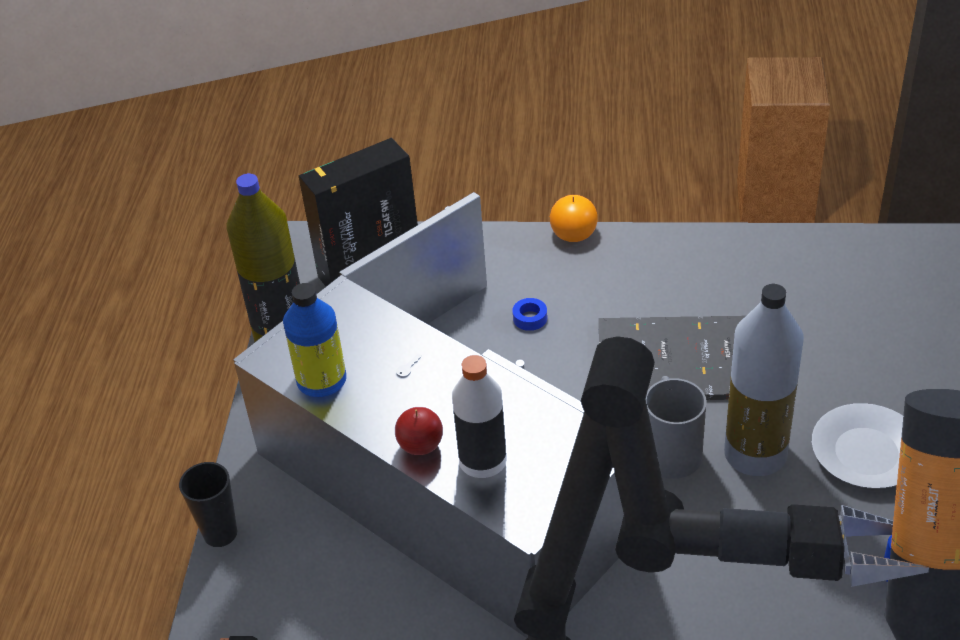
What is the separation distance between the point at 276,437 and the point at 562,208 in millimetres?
631

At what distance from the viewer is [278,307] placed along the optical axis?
6.988 ft

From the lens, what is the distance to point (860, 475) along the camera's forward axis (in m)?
1.953

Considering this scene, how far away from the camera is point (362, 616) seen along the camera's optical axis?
6.060 ft

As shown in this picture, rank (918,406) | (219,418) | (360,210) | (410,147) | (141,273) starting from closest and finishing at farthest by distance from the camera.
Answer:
(918,406), (360,210), (219,418), (141,273), (410,147)

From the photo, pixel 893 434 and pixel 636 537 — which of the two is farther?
pixel 893 434

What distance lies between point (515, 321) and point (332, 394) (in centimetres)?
42.9

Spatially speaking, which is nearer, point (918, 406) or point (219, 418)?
point (918, 406)

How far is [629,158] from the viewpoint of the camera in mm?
3825

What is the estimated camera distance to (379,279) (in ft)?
6.856

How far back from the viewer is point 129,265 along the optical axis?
363.8cm

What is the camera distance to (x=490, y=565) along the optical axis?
69.14 inches

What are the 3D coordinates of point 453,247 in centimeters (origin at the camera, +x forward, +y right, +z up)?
(216.7, -4.0, 11.1)

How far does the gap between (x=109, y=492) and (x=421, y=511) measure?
150.4 cm

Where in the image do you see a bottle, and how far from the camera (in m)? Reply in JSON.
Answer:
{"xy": [262, 256], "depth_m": 2.056}

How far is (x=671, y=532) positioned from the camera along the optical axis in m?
1.436

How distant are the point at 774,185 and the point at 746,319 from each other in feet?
5.657

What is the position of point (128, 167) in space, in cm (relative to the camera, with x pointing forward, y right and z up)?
(393.3, -97.3, 42.2)
